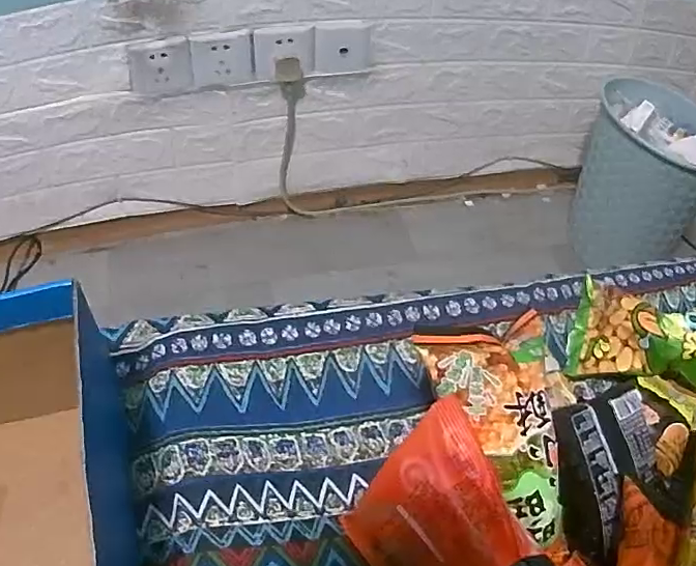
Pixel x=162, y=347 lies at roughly 39.1 centimetres from the camera.
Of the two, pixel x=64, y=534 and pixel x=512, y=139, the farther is pixel x=512, y=139.
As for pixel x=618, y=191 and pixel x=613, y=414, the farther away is pixel x=618, y=191.
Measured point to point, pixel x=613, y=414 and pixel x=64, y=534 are 33.8 centimetres apart.
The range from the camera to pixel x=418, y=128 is 101.5 centimetres.
